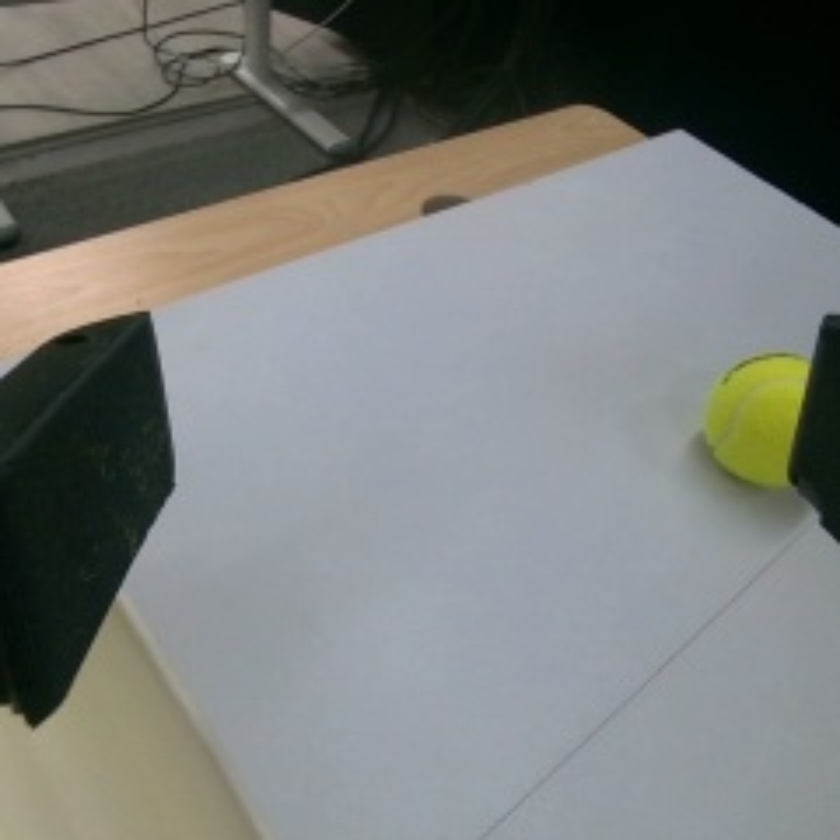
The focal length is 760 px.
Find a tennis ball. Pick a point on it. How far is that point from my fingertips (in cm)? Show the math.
Where the fingertips would meet: at (466, 386), depth: about 10.8 cm
Tennis ball: at (757, 397), depth: about 35.6 cm
Forward = object depth - fingertip depth = 35.6 - 10.8 = 24.8 cm
Right of the fingertips: about 14.8 cm
Down from the fingertips: about -0.6 cm
Total distance = sqrt(forward^2 + right^2 + down^2) = sqrt(24.8^2 + 14.8^2 + (-0.6)^2) = 28.9 cm
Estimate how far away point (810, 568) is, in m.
0.362
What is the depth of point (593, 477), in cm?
37.8
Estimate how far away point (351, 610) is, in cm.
30.5
